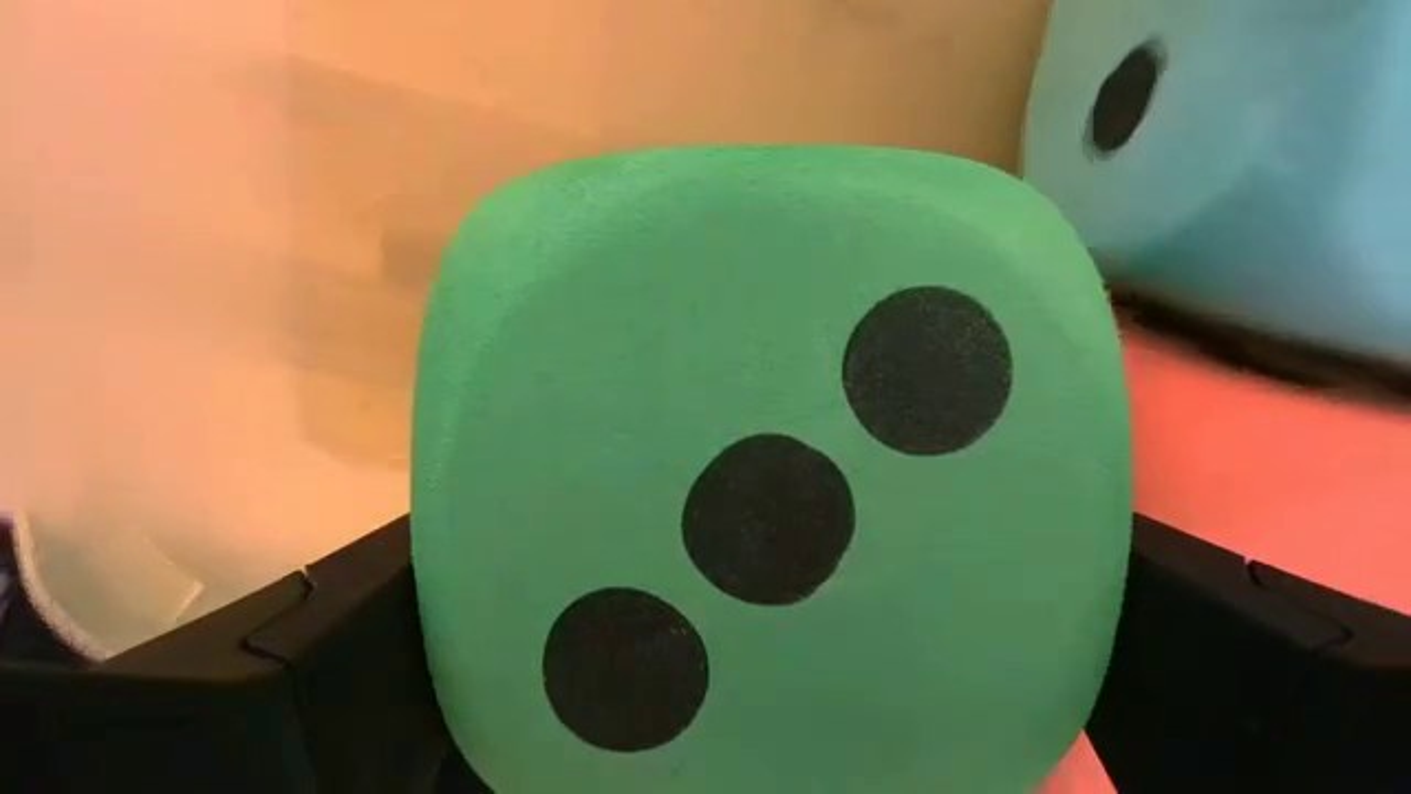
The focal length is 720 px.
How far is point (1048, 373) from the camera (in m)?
0.07
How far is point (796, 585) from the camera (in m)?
0.07
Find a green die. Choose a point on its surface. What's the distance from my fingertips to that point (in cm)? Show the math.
Where the fingertips would meet: pixel (773, 515), depth ≈ 10.9 cm
Green die: pixel (772, 481), depth ≈ 6.9 cm
Forward = object depth − fingertip depth = 6.9 − 10.9 = -4.0 cm
Right of the fingertips ≈ -0.4 cm
Down from the fingertips ≈ -1.0 cm
Total distance = √(forward² + right² + down²) = √((-4.0)² + (-0.4)² + (-1.0)²) = 4.1 cm
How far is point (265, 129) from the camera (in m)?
0.16
